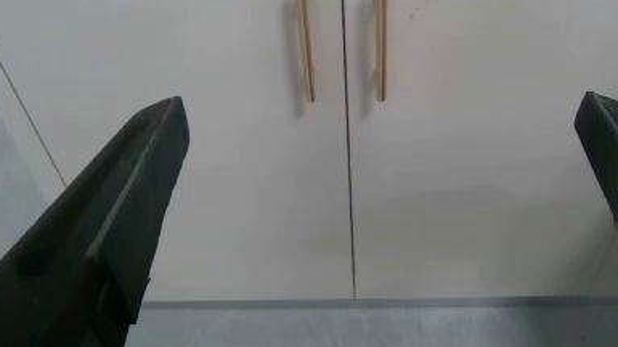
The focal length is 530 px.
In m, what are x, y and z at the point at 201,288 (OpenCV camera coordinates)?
(-0.177, 0.189, 0.890)

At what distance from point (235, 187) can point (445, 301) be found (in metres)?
0.50

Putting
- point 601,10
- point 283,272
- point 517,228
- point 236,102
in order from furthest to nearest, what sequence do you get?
point 283,272
point 517,228
point 236,102
point 601,10

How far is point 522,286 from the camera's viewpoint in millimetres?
853

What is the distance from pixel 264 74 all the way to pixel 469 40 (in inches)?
9.01

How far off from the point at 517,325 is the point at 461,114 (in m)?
0.53

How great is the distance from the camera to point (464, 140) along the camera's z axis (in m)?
0.64

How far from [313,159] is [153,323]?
1.768 feet

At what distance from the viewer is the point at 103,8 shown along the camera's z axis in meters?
0.54

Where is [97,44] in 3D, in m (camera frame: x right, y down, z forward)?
(-0.230, -0.141, 0.574)

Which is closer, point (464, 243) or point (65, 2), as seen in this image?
point (65, 2)

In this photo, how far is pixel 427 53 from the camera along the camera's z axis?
555 mm

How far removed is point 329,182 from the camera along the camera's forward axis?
0.71 meters

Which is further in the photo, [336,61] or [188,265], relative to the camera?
[188,265]

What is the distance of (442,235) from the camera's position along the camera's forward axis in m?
0.77

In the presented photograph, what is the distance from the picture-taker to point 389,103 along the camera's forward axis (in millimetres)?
606

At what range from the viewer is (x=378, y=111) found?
2.018 feet

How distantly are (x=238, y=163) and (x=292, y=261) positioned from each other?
22.0 centimetres

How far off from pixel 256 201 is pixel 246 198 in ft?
0.05

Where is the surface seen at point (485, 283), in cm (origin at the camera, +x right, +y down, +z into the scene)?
(29.2, 18.2, 85.6)

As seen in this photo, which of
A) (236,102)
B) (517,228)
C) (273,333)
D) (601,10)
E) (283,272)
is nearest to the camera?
(601,10)

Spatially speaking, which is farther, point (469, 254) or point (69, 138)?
point (469, 254)

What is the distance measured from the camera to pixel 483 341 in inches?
37.00
